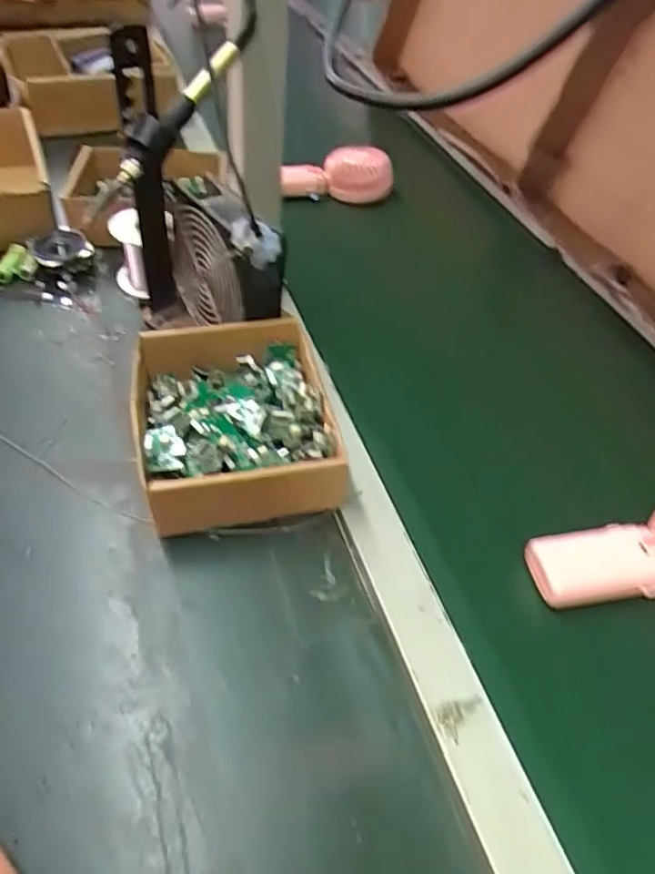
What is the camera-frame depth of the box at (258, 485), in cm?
47.7
